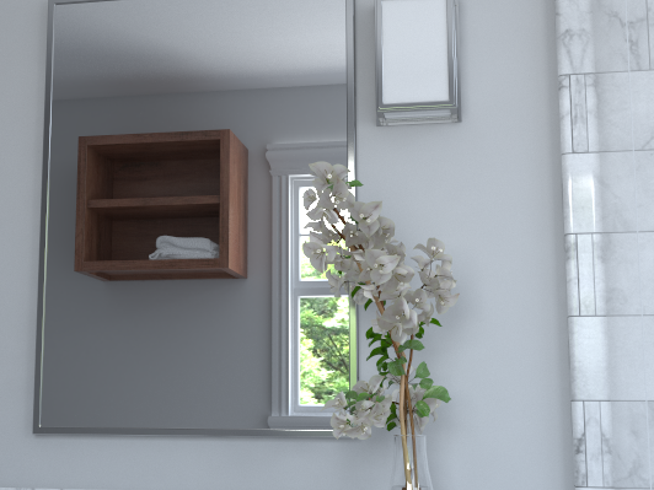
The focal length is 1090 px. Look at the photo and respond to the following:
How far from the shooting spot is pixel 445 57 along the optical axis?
7.28 feet

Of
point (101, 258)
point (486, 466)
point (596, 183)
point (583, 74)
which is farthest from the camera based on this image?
point (583, 74)

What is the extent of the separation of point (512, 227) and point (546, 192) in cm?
10

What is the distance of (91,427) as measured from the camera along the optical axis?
2267mm

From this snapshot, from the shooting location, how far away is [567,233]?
2188mm

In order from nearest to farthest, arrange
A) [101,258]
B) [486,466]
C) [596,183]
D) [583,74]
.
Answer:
[486,466], [101,258], [596,183], [583,74]

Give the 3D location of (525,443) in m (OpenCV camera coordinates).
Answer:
(0.39, 0.39, 2.17)

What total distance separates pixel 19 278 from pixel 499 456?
1.09 m

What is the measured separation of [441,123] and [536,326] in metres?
0.46

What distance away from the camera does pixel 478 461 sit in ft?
7.16

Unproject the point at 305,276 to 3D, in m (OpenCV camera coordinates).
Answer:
(-0.05, 0.07, 2.26)

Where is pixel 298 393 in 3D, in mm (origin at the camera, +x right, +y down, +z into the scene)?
(-59, 302, 2221)

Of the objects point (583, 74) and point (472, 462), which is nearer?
point (472, 462)

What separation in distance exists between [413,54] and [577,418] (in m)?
0.78

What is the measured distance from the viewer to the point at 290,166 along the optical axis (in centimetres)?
230

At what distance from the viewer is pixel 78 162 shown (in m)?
2.36

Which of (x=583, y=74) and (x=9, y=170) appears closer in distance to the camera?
(x=9, y=170)

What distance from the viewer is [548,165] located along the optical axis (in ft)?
7.38

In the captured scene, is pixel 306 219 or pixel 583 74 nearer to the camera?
pixel 306 219

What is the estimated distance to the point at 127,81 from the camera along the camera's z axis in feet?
7.79

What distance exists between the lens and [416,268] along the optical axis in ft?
7.40

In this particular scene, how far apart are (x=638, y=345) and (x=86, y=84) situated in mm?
1460

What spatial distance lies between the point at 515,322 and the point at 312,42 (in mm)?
723
